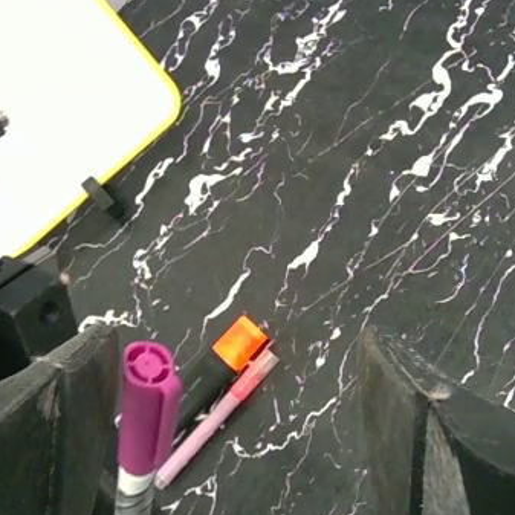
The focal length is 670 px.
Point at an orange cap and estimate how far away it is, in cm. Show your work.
Location: (236, 350)
Edge pixels: (223, 362), (258, 326)
Apparent span = sqrt((258 - 223)^2 + (362 - 326)^2) = 50 px
Real span: about 3.5 cm
Distance from the camera = focal length * real span / apparent span = 670 * 3.5 / 50 = 46.9 cm
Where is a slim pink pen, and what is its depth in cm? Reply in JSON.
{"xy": [214, 417], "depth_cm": 45.4}
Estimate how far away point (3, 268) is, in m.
0.205
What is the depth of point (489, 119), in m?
0.494
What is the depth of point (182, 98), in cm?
63.0
